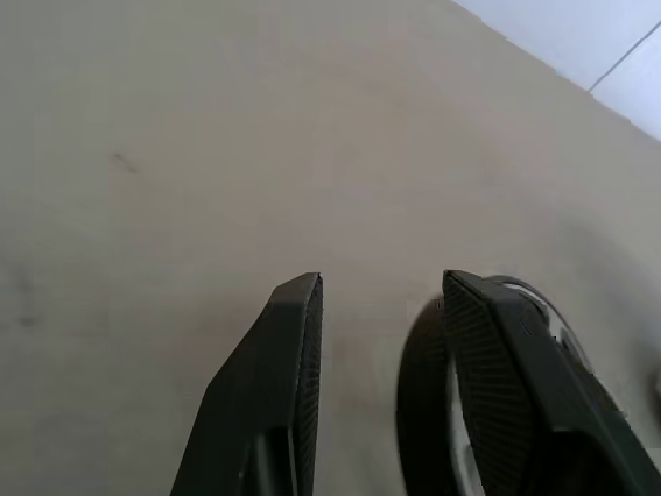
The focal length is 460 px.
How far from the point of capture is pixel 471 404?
8.1 centimetres

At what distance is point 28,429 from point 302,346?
0.061 metres

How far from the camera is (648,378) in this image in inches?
9.00

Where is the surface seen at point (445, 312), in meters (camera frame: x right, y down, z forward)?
(0.024, 0.013, 0.094)

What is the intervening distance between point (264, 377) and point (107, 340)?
5.8cm

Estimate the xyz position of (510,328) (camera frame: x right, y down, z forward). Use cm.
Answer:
(2.8, 1.3, 7.0)

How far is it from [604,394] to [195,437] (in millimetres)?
57

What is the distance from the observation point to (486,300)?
7.8cm

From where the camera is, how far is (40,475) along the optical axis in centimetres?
8.5

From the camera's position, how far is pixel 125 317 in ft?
0.360

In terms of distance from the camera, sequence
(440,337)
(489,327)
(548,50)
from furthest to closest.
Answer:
1. (548,50)
2. (440,337)
3. (489,327)

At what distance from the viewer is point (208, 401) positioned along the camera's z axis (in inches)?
2.52

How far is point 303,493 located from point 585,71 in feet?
2.381

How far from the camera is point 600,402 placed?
0.204 feet

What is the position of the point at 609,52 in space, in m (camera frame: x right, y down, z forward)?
(0.379, -0.266, 0.609)

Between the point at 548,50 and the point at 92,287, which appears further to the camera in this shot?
the point at 548,50

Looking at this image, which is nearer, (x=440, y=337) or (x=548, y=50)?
(x=440, y=337)

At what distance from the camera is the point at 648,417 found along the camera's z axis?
0.208m

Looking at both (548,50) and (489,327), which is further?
(548,50)

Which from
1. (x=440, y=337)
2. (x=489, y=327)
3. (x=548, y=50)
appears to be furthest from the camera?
(x=548, y=50)

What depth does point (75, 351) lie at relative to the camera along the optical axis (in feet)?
0.331

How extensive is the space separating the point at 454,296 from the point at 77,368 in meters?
0.082
